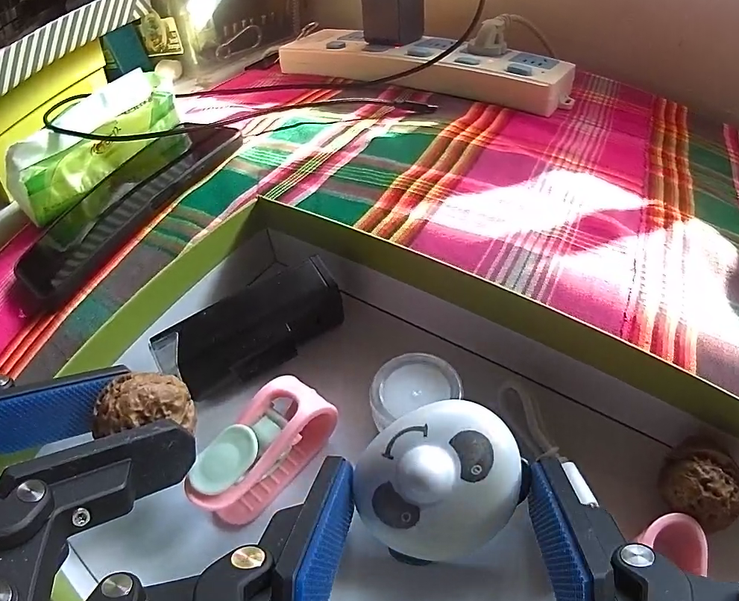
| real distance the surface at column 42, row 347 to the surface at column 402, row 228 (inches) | 7 |
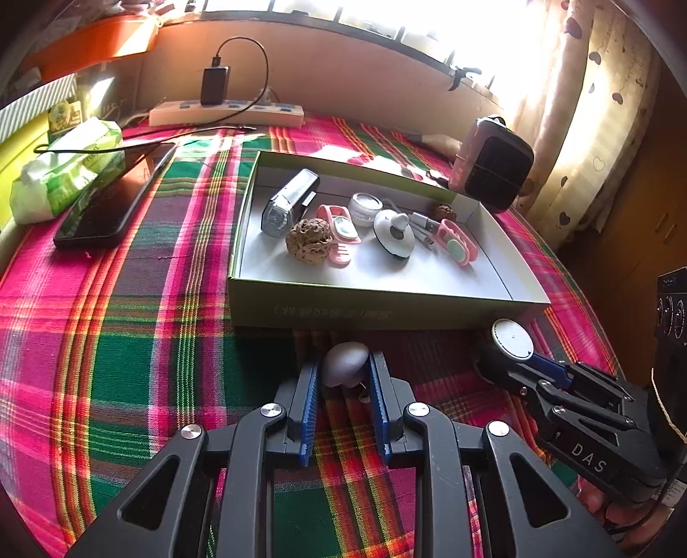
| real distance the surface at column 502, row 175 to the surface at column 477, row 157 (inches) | 2 |
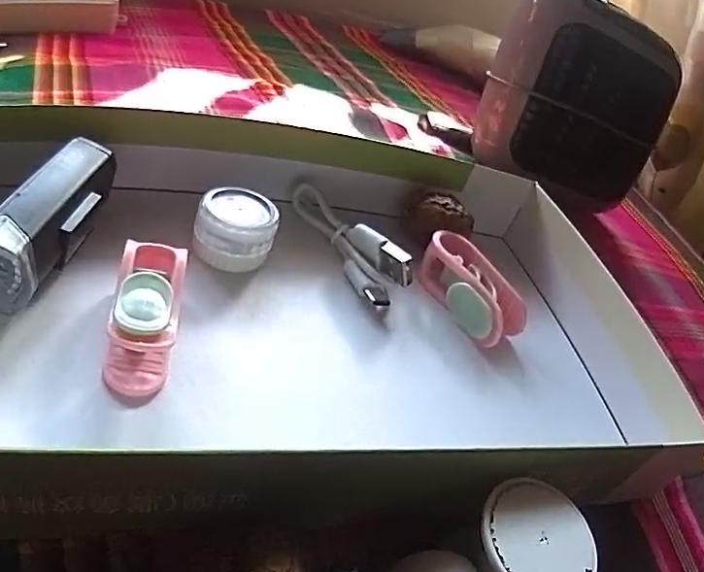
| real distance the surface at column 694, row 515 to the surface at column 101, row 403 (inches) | 9 |
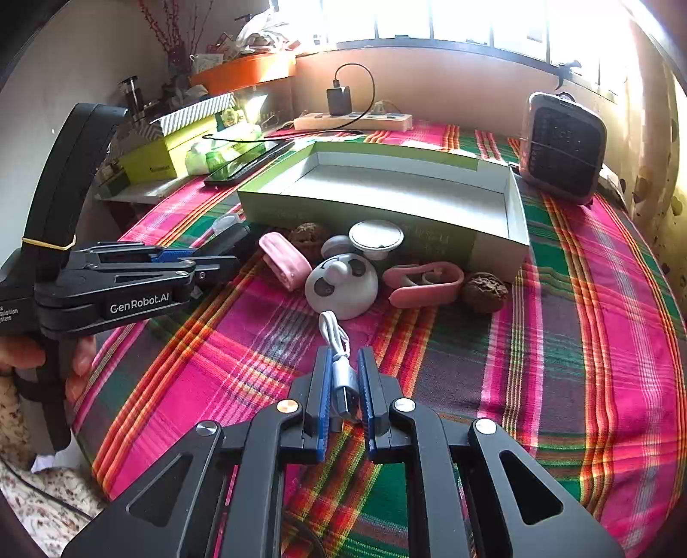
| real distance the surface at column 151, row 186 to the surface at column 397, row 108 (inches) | 24 |
